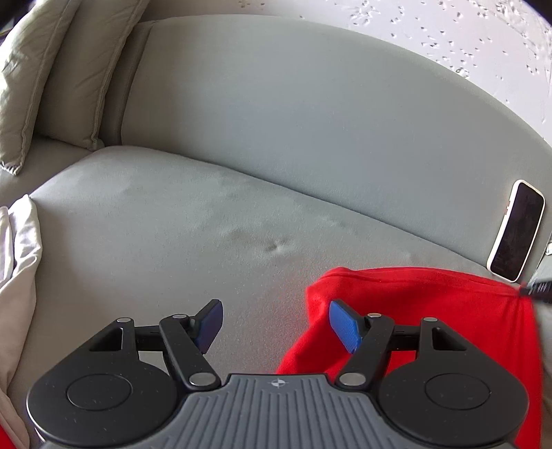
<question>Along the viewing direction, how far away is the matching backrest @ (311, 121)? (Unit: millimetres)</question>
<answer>337 millimetres.</answer>
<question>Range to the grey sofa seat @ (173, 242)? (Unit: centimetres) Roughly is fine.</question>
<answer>24 centimetres.</answer>
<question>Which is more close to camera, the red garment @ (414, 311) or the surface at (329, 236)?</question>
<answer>The red garment @ (414, 311).</answer>
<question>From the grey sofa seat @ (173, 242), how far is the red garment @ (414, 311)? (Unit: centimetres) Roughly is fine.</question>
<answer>24 centimetres.</answer>
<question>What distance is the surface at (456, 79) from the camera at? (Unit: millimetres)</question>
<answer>258 millimetres.</answer>
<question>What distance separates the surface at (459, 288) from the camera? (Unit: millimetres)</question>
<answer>247 millimetres.</answer>
